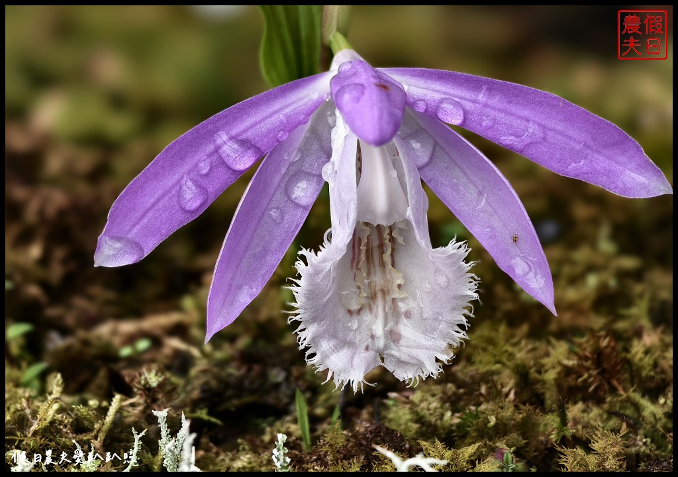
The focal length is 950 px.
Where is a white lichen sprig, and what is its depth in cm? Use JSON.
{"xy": [411, 461], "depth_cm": 11.3}
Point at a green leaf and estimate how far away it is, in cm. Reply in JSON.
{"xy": [290, 42], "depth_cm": 13.9}
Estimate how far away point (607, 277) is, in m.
0.167
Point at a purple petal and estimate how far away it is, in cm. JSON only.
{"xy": [536, 128], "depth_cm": 12.0}
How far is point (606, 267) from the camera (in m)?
0.171
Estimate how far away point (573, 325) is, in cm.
15.1
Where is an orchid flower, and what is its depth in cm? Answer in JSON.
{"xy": [371, 204], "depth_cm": 11.9}
